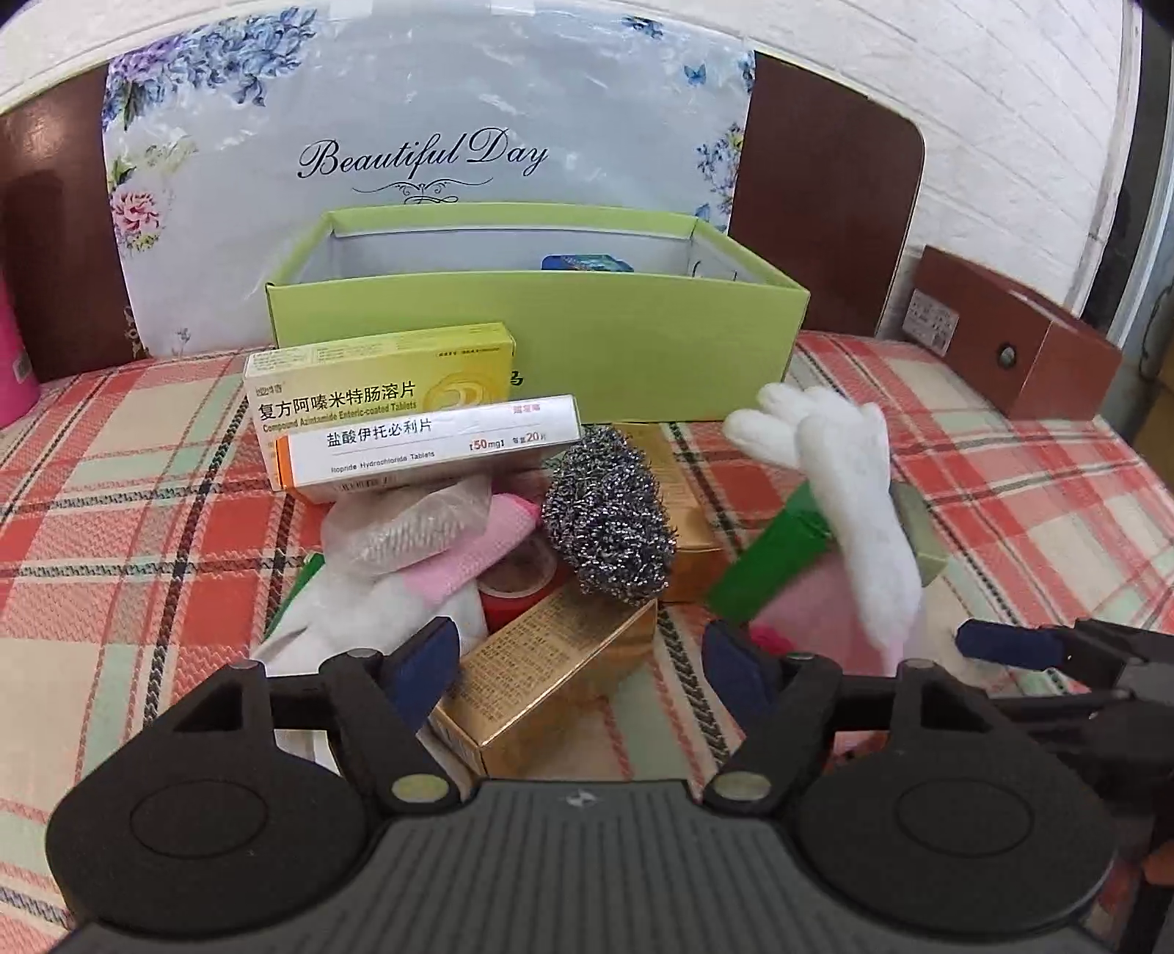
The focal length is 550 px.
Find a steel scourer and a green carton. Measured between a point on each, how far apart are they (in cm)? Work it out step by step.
Steel scourer: pixel (610, 518), depth ≈ 17.7 cm
Green carton: pixel (778, 562), depth ≈ 18.9 cm
Gap across the image ≈ 6.5 cm
Depth gap = 18.9 − 17.7 = 1.2 cm
Total distance = √(gap across the image² + depth gap²) = √(6.5² + 1.2²) = 6.6 cm
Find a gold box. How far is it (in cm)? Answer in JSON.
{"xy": [547, 672], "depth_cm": 15.1}
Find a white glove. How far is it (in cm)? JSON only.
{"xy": [844, 500], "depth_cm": 16.0}
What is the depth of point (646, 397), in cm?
29.8
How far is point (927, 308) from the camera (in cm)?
47.9
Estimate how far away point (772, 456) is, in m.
0.204
